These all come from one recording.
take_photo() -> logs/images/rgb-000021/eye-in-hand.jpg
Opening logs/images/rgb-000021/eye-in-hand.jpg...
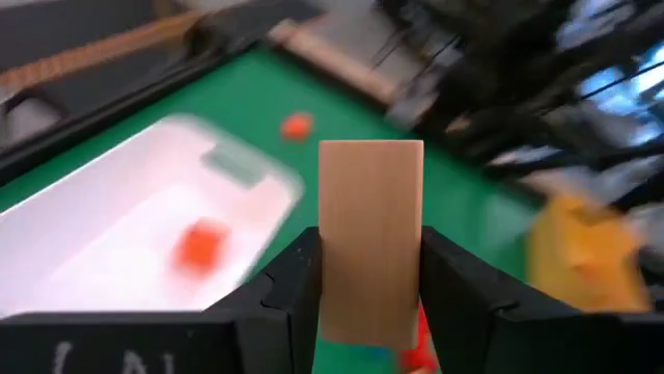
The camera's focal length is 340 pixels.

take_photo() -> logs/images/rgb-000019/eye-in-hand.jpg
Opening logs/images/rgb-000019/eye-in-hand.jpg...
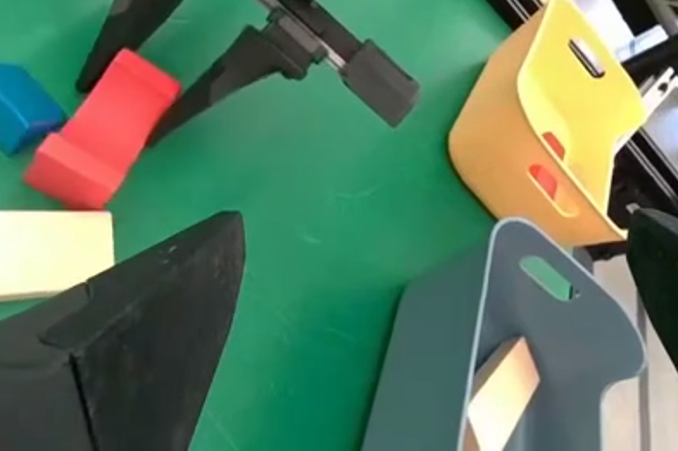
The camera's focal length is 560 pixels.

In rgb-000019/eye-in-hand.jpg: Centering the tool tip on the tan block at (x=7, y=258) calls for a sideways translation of 14cm left.
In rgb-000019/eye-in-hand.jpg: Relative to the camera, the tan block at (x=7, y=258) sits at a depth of 19cm.
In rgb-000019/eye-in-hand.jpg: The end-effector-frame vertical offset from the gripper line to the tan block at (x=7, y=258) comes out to 5cm down.
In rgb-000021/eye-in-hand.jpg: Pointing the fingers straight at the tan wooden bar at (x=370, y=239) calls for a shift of 0cm right and 1cm up.
